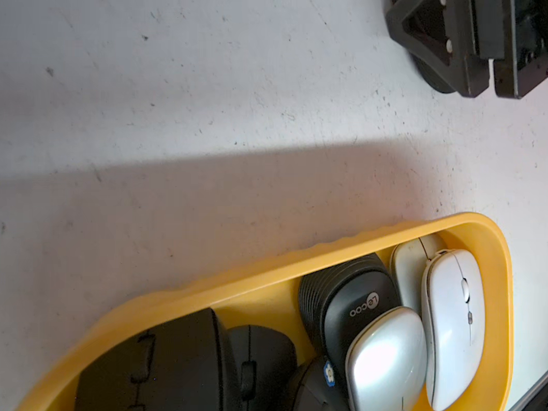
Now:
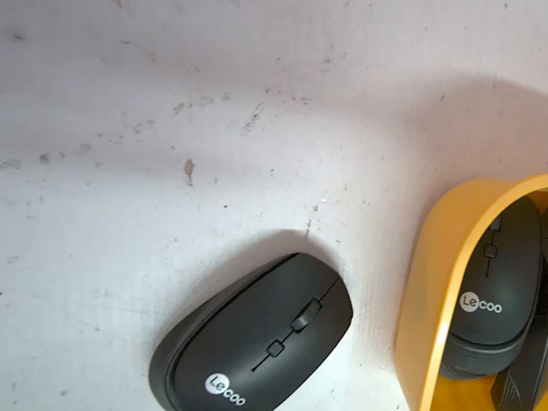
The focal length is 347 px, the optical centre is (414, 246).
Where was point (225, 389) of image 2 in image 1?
out of view
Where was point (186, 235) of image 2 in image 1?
out of view
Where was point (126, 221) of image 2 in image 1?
out of view
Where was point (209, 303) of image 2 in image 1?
out of view
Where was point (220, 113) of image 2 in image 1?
out of view
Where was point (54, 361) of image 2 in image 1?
out of view
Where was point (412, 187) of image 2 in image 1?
[27, 354]
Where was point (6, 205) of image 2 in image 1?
out of view
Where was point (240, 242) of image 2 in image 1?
out of view
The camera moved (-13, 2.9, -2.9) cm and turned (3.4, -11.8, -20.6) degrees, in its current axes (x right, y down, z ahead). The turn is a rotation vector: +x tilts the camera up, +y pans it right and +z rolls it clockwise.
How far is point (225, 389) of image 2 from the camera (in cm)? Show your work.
In image 1: out of view, so can't triangulate
Depth ≈ 15.5 cm
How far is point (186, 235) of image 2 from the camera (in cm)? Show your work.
In image 1: out of view, so can't triangulate
Depth ≈ 16.0 cm
